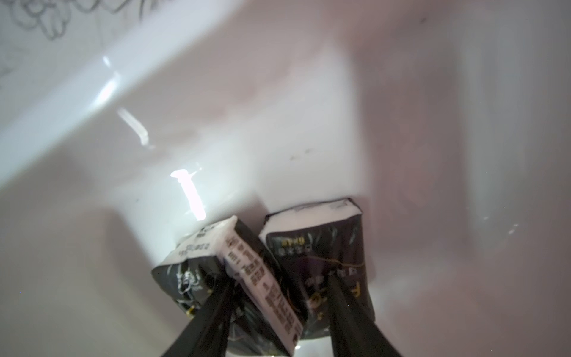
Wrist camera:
How far into the scene is the box at 278,92, counting from the camera, in cm?

The depth is 9.3 cm.

What's the range from the camera to the spot at pixel 309,312, in cm?

It's about 9.4 cm away.

What is the depth value of the spot at pixel 408,269, in cm?

The spot at pixel 408,269 sits about 12.6 cm away.

At what distance from the camera does the spot at pixel 236,334 appear, in cm?

The camera is 9.0 cm from the spot at pixel 236,334.

Depth check: is the spot at pixel 450,277 in front of the spot at pixel 441,57 from the camera's point of view?

No

Does the gap between the lens and the spot at pixel 276,253 exceed 4 cm?

Yes

